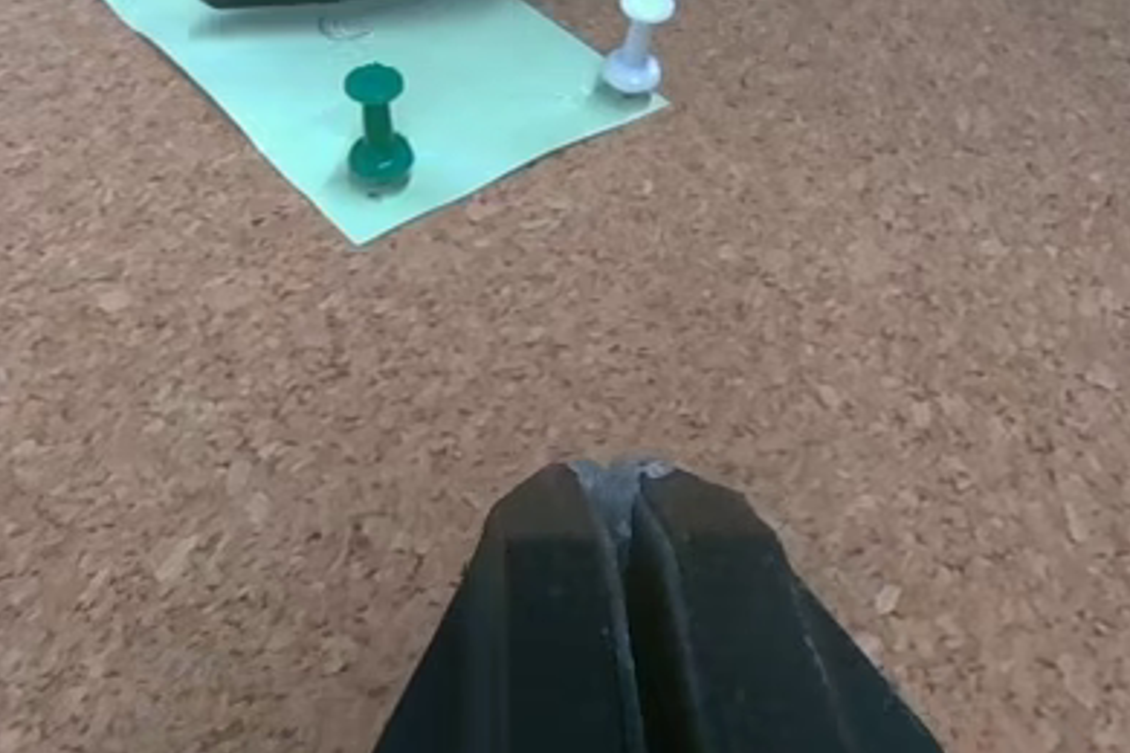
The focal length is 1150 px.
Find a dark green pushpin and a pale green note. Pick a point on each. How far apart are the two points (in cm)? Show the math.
Dark green pushpin: at (381, 157), depth ≈ 13.6 cm
Pale green note: at (502, 88), depth ≈ 15.4 cm
Offset across the image ≈ 1.9 cm
Depth offset = 15.4 - 13.6 = 1.8 cm
Straight-line distance = sqrt(offset across the image^2 + depth offset^2) = sqrt(1.9^2 + 1.8^2) = 2.6 cm
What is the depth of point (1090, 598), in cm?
10.4
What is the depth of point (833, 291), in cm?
13.0
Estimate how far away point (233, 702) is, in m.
0.10
